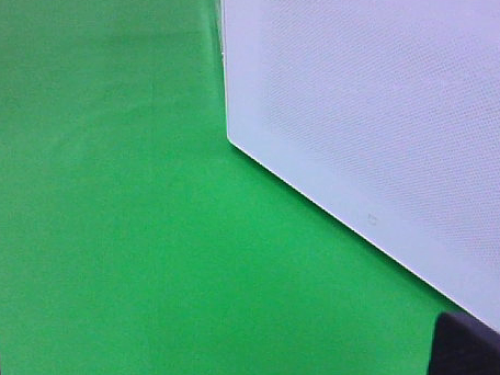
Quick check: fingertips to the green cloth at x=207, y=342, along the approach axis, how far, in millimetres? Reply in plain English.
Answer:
The forward distance from the fingertips along the approach axis to the green cloth at x=207, y=342 is 246 mm.
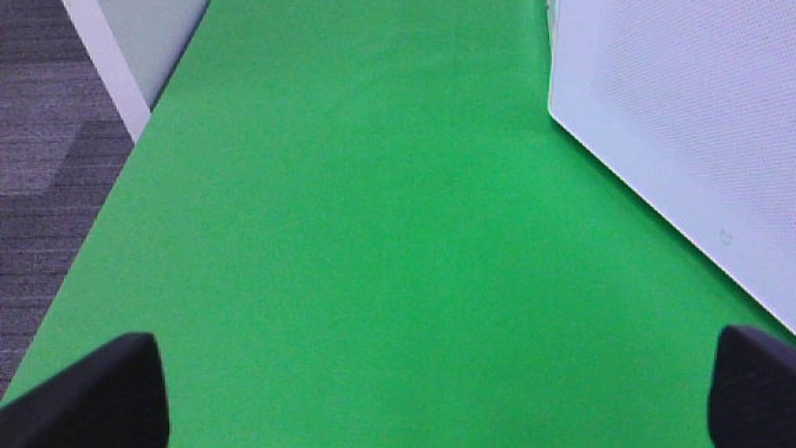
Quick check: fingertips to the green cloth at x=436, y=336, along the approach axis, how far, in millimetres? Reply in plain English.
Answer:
The forward distance from the fingertips along the approach axis to the green cloth at x=436, y=336 is 262 mm.
